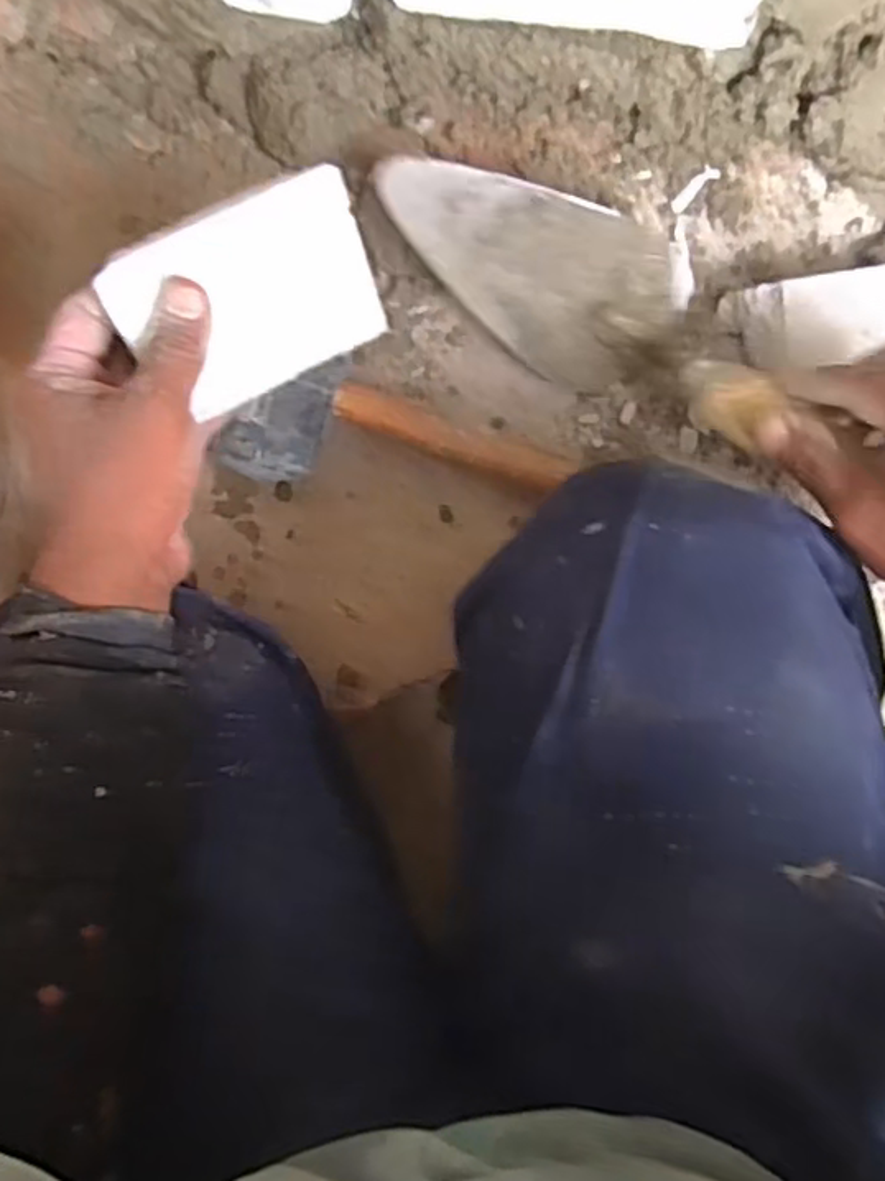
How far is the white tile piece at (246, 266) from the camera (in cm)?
40.1
